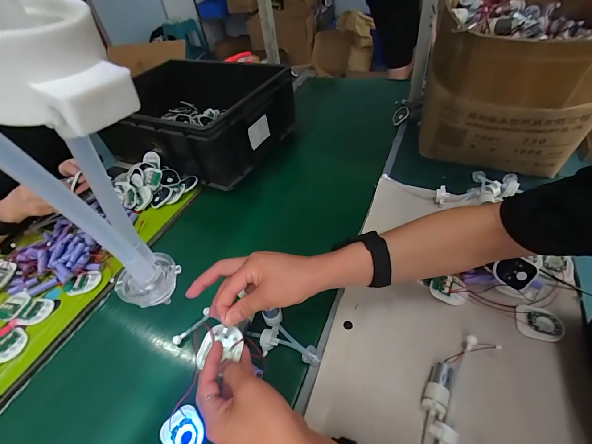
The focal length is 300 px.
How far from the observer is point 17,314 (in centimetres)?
54.6

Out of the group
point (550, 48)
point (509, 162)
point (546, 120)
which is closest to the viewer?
point (550, 48)

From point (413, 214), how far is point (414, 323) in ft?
0.858

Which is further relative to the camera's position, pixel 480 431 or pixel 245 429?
pixel 480 431

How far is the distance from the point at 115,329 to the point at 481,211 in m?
0.629

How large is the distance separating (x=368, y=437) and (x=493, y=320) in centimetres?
24.5

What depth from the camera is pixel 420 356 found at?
16.67 inches

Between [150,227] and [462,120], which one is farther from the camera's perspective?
[150,227]

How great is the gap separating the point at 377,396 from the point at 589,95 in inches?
21.94

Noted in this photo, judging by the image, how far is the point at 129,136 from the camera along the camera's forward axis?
75.2cm

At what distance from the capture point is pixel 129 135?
74.9cm

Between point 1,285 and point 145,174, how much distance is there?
355 mm

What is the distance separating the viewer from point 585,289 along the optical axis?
46.5cm

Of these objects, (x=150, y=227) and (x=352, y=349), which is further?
(x=150, y=227)

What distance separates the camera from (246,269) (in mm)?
345

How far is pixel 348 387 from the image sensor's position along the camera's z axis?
407mm

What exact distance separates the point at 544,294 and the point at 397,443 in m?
0.325

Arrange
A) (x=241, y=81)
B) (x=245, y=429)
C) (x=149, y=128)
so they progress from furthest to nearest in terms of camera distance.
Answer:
1. (x=241, y=81)
2. (x=149, y=128)
3. (x=245, y=429)

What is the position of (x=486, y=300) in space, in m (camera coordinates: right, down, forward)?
(0.294, 0.121, 0.460)

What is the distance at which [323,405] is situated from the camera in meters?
0.390

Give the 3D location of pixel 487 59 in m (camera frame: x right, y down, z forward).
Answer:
(0.291, -0.248, 0.453)

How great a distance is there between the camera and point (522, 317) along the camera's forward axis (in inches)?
17.07

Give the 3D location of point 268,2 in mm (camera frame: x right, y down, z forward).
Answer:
(-77, -606, 823)
